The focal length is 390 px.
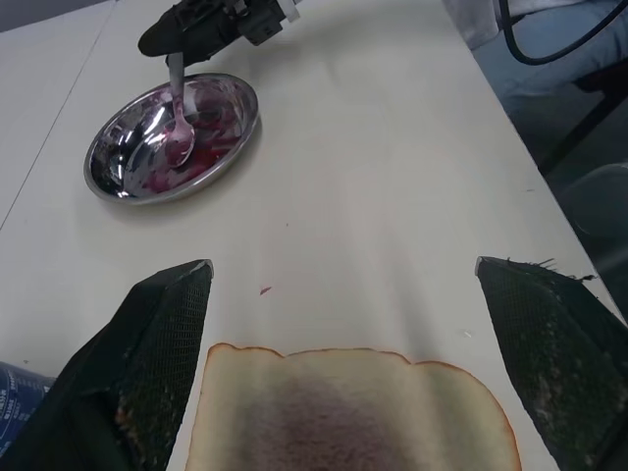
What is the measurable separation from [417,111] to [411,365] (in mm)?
178

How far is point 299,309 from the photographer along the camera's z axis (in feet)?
0.665

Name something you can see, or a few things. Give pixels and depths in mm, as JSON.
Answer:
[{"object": "slice", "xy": [353, 411], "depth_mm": 157}, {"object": "spoon", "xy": [179, 117], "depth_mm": 315}]

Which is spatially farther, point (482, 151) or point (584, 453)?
point (482, 151)

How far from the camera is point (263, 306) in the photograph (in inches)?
8.24

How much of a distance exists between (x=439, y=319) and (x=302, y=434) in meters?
0.080

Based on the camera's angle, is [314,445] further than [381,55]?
No

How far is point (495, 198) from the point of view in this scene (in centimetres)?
21.1

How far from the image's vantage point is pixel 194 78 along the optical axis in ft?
1.006

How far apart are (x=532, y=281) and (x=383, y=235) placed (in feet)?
0.453

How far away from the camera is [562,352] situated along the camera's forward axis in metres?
0.068

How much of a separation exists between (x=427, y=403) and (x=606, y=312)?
0.100 metres

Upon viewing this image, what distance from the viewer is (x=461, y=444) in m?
0.142

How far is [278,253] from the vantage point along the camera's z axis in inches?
8.92

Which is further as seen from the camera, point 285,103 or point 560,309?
point 285,103

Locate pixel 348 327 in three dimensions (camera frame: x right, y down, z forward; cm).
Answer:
(1.8, 4.4, 19.0)

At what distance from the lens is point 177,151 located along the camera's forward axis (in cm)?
30.2

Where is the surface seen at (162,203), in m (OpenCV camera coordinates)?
(-0.108, -0.025, 0.277)
